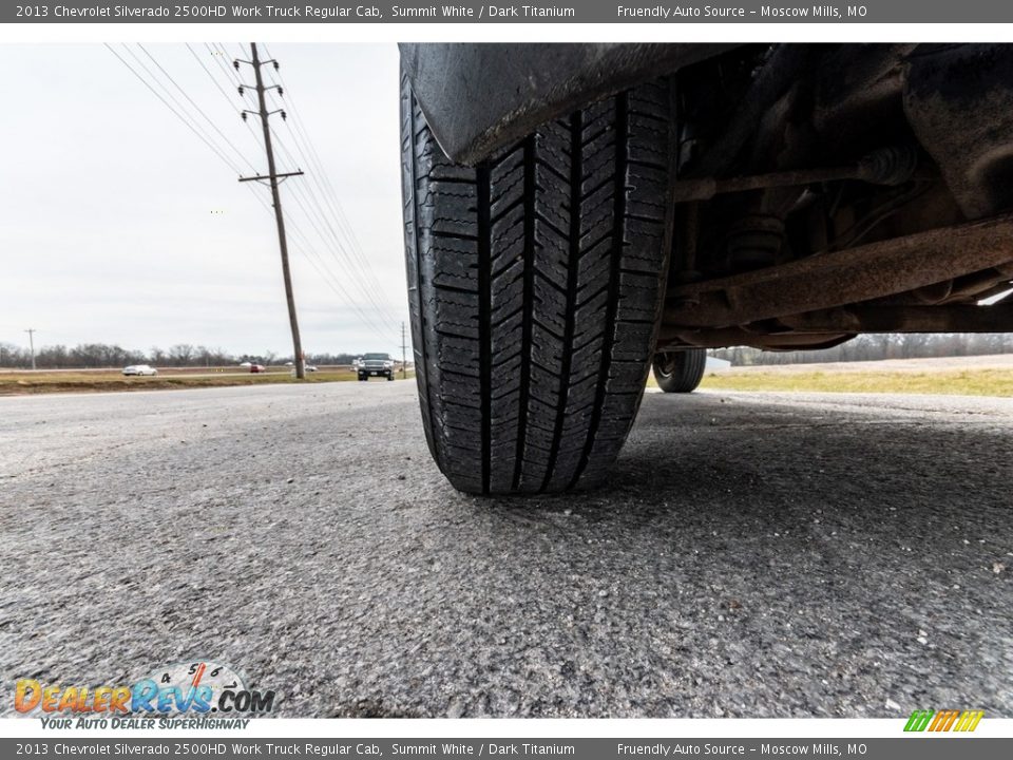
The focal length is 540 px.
1. teleop here, will the tire at column 537, row 290 fit between the pads at 14 centimetres open?
no
2. Along the viewing direction, how far away is the rusty metal part at column 864, row 171? No need to be exact. Don't use digits.
sixty-four centimetres
